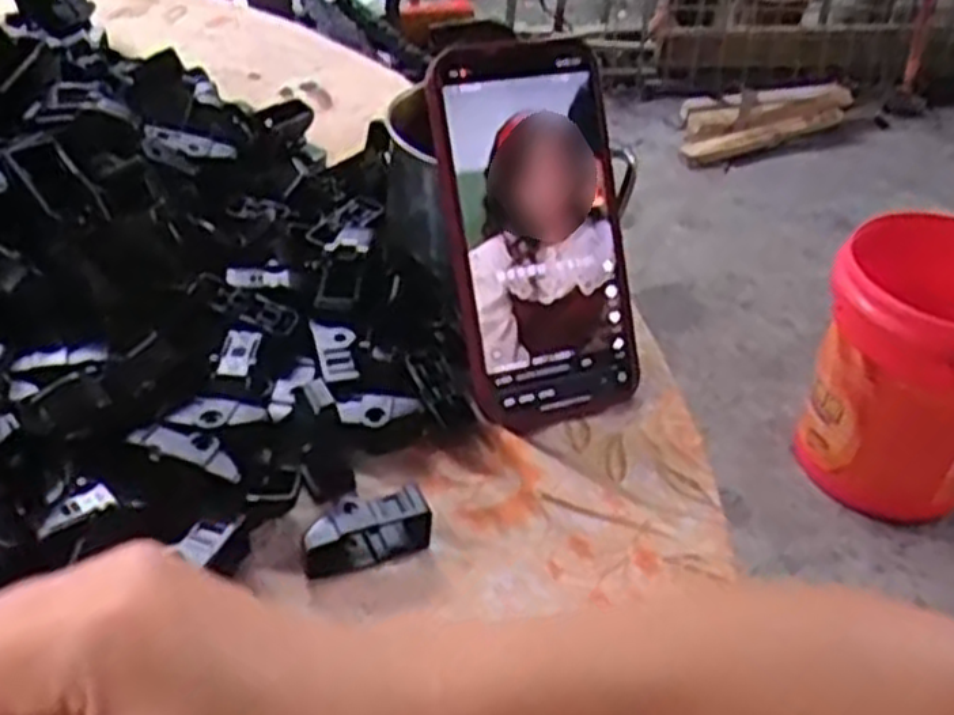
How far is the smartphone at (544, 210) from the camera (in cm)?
41.7
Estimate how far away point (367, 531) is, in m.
0.361
